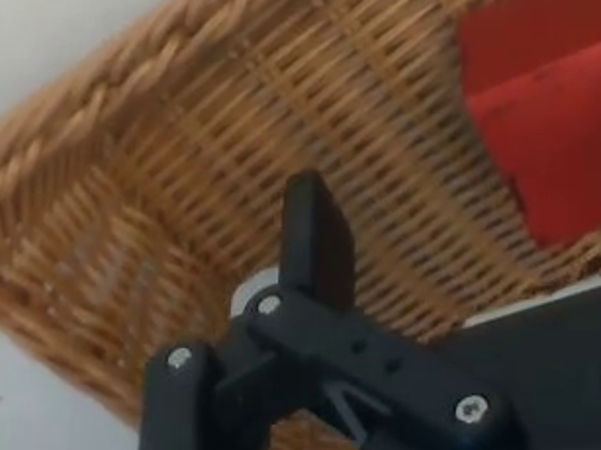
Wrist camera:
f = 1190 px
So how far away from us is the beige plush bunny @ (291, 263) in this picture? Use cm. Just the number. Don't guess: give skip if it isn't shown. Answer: skip
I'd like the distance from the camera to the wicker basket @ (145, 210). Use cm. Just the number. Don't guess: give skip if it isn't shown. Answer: 36.7
